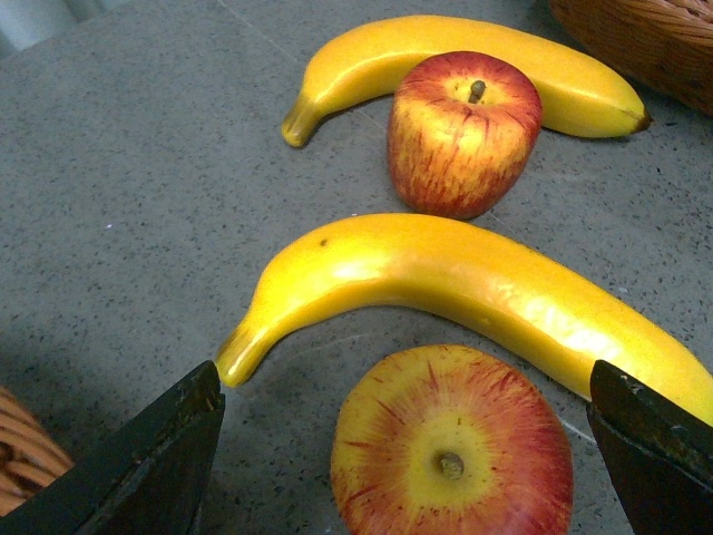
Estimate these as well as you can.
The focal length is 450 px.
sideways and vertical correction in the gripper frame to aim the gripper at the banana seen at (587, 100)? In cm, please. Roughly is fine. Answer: 11 right and 3 up
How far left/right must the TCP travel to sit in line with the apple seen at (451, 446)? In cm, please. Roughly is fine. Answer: 2 right
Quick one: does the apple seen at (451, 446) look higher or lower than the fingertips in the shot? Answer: lower
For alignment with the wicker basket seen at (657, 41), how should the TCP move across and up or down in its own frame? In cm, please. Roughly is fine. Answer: 15 right and 6 up
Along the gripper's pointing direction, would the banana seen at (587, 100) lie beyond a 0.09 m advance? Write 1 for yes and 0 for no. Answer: 1
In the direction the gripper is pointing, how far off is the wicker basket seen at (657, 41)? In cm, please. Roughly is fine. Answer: 18
